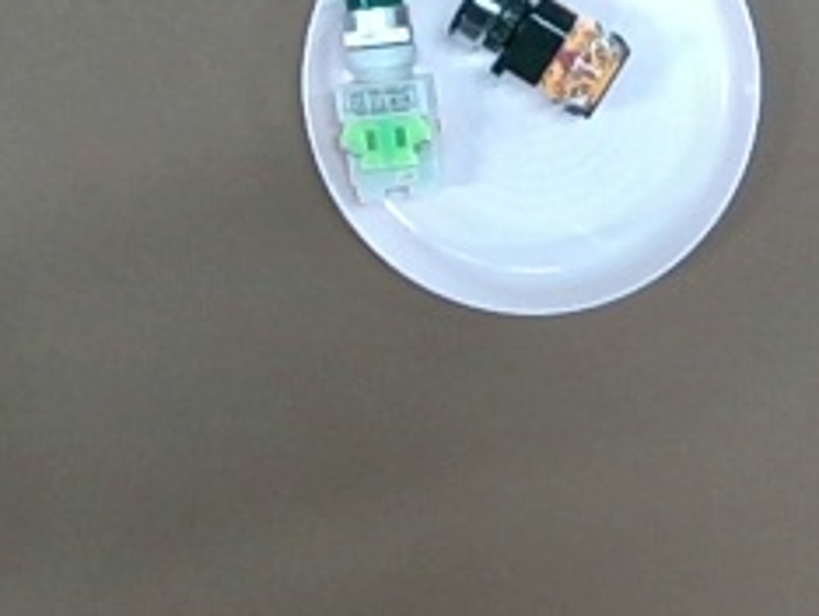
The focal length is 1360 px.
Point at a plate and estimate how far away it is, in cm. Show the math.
Position in the image: (558, 215)
Opposite edges: (302, 84), (757, 84)
Size in pixels = 757 - 302 = 455 px
Actual size ≈ 18.4 cm
Depth = focal length · actual size / size in pixels = 1360 · 18.4 / 455 = 55.0 cm
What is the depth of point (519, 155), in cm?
56.4
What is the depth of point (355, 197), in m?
0.562
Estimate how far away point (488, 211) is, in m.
0.571
